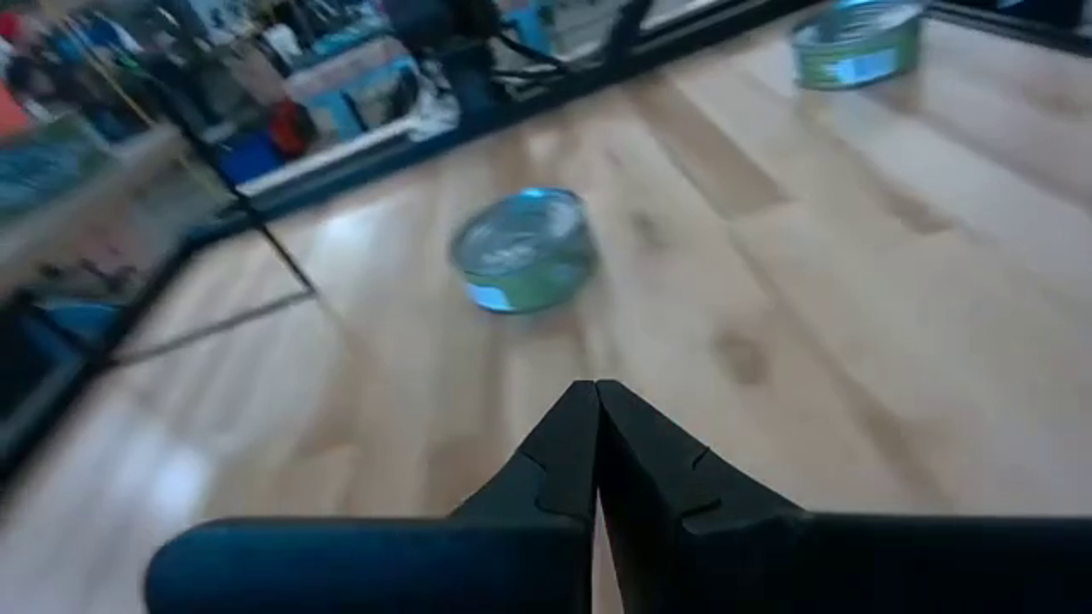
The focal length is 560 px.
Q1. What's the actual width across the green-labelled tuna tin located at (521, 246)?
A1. ~7.3 centimetres

